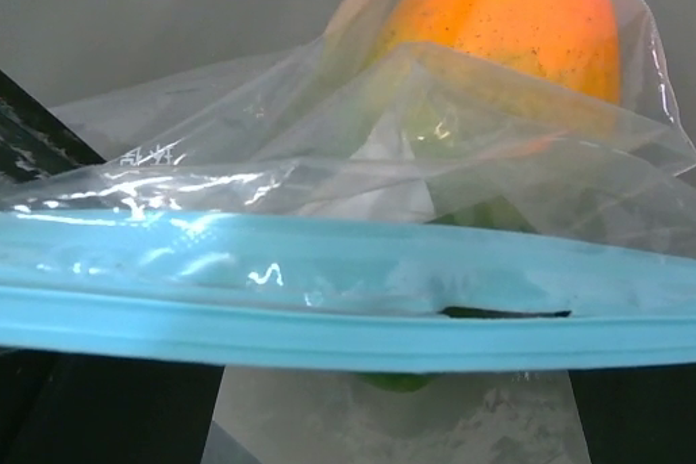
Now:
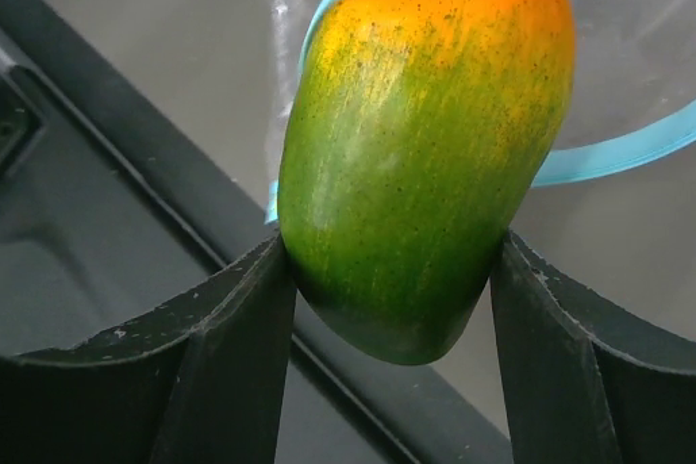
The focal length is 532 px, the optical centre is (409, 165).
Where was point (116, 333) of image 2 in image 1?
on the gripper
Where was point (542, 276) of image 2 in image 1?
on the gripper
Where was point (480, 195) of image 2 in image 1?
moved
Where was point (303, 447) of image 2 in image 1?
out of view
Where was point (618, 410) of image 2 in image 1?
on the gripper
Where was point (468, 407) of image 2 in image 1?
out of view
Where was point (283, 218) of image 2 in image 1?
moved
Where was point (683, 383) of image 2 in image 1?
on the gripper
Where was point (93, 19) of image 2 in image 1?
out of view
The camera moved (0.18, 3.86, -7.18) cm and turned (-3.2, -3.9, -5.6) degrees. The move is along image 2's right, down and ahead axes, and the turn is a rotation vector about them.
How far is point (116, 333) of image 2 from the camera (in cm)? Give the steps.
In image 1: it moves with the camera, so can't triangulate
Depth by eye ~ 7.7 cm
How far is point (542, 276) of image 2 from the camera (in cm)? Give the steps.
In image 1: it moves with the camera, so can't triangulate
Depth by eye ~ 10.5 cm
